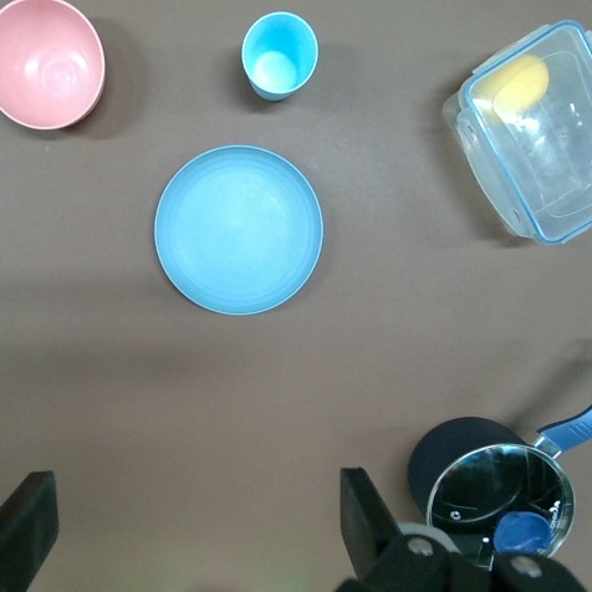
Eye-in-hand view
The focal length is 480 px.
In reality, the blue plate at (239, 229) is 205mm wide.
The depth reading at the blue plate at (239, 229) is 594mm.
